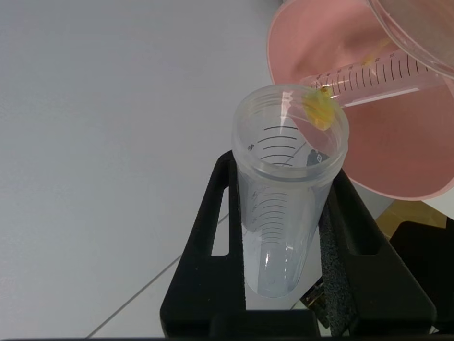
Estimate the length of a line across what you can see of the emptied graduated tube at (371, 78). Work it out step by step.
Actual size ~ 2.6 cm
Edges: (367, 61), (376, 100)
Size in the image = sqrt((376 - 367)**2 + (100 - 61)**2) = 40 px
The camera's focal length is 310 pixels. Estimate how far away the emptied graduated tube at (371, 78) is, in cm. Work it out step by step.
Distance = focal length * actual size / size in the image = 310 * 2.6 / 40 = 20.1 cm
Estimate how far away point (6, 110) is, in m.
0.204
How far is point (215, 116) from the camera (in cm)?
31.4
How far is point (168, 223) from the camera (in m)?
0.347
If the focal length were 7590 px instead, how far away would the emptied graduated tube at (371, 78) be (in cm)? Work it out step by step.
Distance = focal length * actual size / size in the image = 7590 * 2.6 / 40 = 493.4 cm
